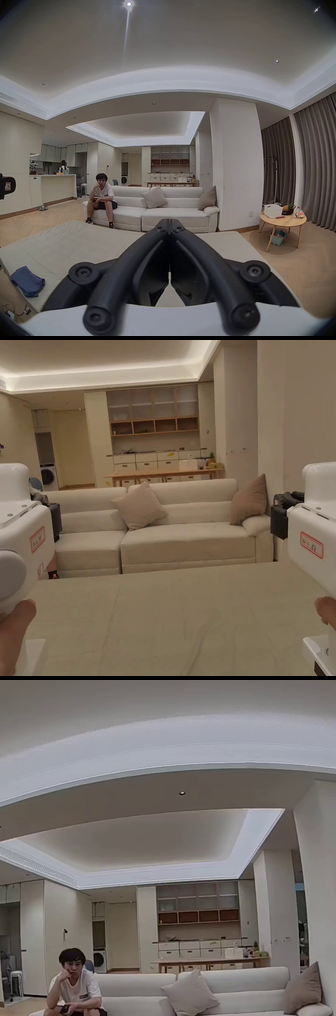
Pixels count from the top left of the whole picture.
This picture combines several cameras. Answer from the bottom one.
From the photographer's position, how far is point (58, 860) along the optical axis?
4.953m

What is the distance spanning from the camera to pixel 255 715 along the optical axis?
192.7 centimetres

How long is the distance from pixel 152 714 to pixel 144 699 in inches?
5.83

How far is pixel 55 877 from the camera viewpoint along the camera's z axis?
5.085 meters

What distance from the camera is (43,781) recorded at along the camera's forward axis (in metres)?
2.173

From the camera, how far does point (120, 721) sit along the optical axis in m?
1.961

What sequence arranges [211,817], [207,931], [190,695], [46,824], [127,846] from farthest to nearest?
[207,931] → [127,846] → [211,817] → [46,824] → [190,695]

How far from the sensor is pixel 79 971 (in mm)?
1994

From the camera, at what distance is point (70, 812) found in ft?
8.308

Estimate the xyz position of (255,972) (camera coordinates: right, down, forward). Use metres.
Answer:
(0.886, 1.207, 2.322)

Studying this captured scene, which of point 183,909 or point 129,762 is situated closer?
point 129,762

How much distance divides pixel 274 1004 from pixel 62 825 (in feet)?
9.391

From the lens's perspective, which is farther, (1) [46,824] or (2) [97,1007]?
(1) [46,824]

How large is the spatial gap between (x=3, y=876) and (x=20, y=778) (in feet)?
10.136

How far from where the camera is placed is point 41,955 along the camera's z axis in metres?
4.440

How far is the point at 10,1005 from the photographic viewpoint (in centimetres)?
348.2

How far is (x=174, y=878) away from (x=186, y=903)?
62.6cm

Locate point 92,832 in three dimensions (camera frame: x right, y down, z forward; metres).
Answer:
(-1.084, -0.261, 3.790)

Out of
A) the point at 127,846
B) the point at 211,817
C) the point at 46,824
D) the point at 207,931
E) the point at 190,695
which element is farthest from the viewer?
the point at 207,931

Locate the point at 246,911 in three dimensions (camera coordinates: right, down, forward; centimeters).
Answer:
(168.9, 130.4, 536.9)

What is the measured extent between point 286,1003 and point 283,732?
2.342 metres

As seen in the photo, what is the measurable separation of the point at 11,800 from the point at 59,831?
147.2 cm

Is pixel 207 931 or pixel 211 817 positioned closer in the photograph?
pixel 211 817
